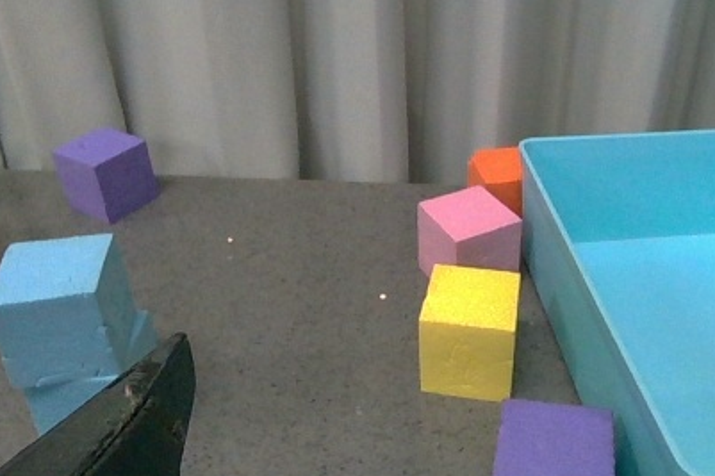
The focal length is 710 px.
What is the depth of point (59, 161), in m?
0.639
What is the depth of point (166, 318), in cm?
52.7
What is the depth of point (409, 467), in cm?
41.0
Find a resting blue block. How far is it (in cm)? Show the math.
Position in the image: (61, 314)
Edge pixels: (49, 242), (69, 379)
Size in pixels = √((69 − 49)² + (379 − 242)²) = 138 px
Physical size ≈ 7.8 cm
Depth = focal length × physical size ÷ size in pixels = 710 × 7.8 ÷ 138 = 40.1 cm
